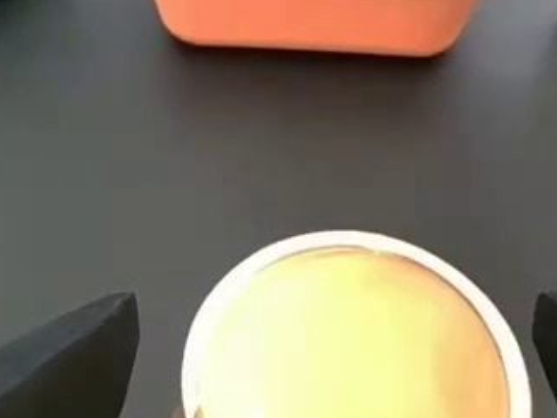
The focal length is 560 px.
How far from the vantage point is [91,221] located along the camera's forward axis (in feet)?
0.830

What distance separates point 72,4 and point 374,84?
0.675 ft

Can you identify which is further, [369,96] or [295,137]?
[369,96]

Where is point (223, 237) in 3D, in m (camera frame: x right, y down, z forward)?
(-0.025, 0.013, 0.249)

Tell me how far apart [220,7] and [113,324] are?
0.832 feet

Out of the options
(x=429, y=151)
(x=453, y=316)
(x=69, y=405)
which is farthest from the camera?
(x=429, y=151)

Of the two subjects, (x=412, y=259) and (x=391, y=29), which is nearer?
(x=412, y=259)

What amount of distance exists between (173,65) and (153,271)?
0.144 metres

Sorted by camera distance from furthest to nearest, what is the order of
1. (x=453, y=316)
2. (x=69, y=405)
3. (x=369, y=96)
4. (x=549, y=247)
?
(x=369, y=96), (x=549, y=247), (x=453, y=316), (x=69, y=405)

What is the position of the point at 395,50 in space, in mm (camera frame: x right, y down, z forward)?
(66, -90, 319)

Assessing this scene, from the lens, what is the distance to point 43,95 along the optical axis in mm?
309

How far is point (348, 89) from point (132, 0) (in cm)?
16.3

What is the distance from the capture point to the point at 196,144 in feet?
0.939

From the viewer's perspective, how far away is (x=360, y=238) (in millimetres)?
109

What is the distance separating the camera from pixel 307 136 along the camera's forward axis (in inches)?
11.55

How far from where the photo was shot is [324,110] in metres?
0.306

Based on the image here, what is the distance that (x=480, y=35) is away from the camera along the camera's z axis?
1.175ft

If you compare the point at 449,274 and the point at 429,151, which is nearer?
the point at 449,274

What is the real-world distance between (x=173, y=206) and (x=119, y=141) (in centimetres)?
5.4

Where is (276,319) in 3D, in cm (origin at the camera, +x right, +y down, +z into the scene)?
(0.0, 2.0, 10.0)

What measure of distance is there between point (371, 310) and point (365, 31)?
24.1 centimetres

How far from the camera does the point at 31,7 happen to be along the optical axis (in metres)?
0.364

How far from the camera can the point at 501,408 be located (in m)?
0.090
